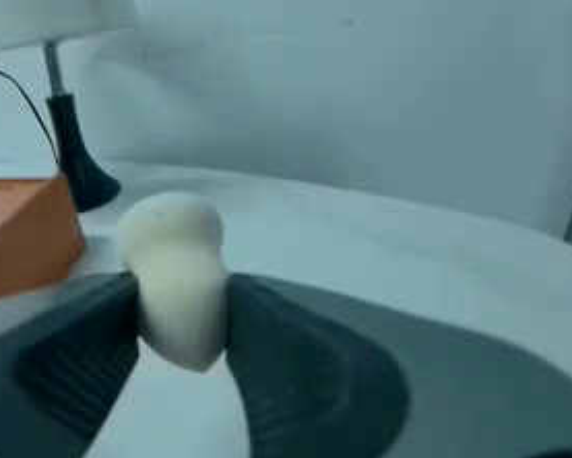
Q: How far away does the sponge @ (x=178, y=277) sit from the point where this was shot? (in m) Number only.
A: 0.108
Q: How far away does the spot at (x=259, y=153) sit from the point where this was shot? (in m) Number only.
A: 0.463
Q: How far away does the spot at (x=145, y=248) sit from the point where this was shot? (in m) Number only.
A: 0.108
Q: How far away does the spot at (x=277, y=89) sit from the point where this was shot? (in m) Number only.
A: 0.412
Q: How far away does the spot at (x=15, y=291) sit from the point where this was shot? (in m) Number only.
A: 0.170
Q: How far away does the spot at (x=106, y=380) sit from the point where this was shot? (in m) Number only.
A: 0.090
